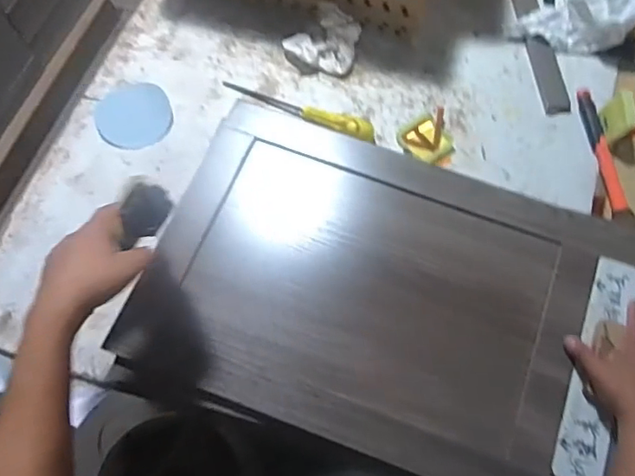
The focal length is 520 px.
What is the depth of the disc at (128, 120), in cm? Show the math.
Endpoints: (93, 116), (173, 116)
Physical span: about 12.6 cm
Span in pixels = 173 - 93 = 80 px
Depth = focal length * physical span / span in pixels = 520 * 12.6 / 80 = 81.9 cm
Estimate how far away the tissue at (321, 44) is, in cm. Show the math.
Endpoints: (353, 18), (301, 71)
Physical span: about 12.2 cm
Span in pixels = sqrt((353 - 301)^2 + (71 - 18)^2) = 74 px
Depth = focal length * physical span / span in pixels = 520 * 12.2 / 74 = 85.7 cm
